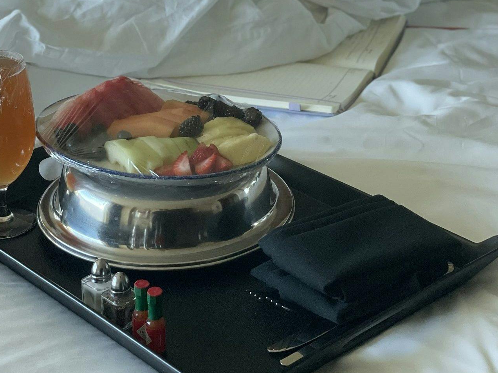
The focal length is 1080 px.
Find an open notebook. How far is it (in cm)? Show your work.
Position in the image: (306, 76)
Edges: (154, 83), (392, 52)
Apparent span = √((392 - 154)² + (83 - 52)²) = 240 px
True span ≈ 30.6 cm
Distance = focal length · true span / apparent span = 1080 · 30.6 / 240 = 137.7 cm
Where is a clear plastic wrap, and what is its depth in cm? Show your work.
Position in the image: (155, 133)
Edges: (36, 125), (280, 142)
Apparent span = √((280 - 36)² + (142 - 125)²) = 245 px
True span ≈ 20.9 cm
Distance = focal length · true span / apparent span = 1080 · 20.9 / 245 = 92.1 cm
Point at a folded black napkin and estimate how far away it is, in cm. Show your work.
Position in the image: (355, 257)
Edges: (251, 272), (458, 242)
Apparent span = √((458 - 251)² + (272 - 242)²) = 209 px
True span ≈ 16.4 cm
Distance = focal length · true span / apparent span = 1080 · 16.4 / 209 = 84.7 cm
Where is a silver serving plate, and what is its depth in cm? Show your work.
Position in the image: (162, 222)
Edges: (39, 224), (291, 217)
Apparent span = √((291 - 39)² + (224 - 217)²) = 252 px
True span ≈ 21.3 cm
Distance = focal length · true span / apparent span = 1080 · 21.3 / 252 = 91.3 cm
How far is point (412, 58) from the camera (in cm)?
148.5
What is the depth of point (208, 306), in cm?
86.2
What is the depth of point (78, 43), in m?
1.33
